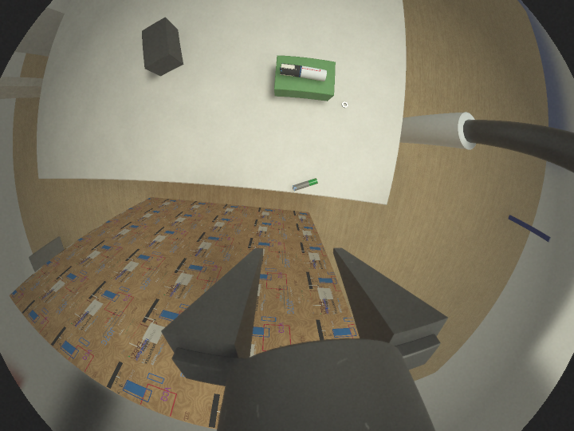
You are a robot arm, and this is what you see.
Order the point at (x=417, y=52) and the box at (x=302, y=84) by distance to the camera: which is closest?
The box at (x=302, y=84).
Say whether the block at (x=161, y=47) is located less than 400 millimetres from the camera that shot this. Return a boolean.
True
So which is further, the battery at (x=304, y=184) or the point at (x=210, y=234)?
The point at (x=210, y=234).
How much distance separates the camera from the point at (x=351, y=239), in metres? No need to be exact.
Approximately 1.34 metres.
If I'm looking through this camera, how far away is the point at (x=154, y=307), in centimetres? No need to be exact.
Approximately 39 centimetres.
